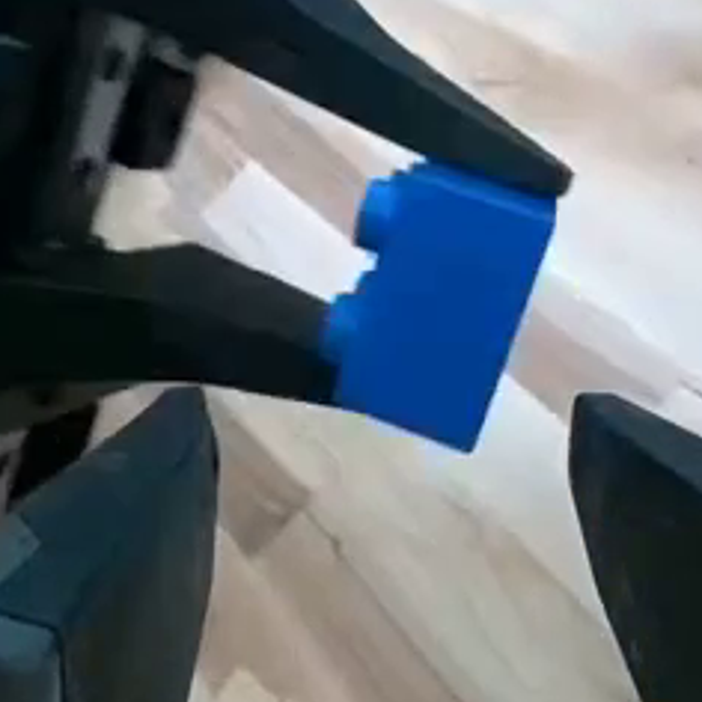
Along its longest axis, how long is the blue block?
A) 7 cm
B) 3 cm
B)
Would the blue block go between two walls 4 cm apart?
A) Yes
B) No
A)
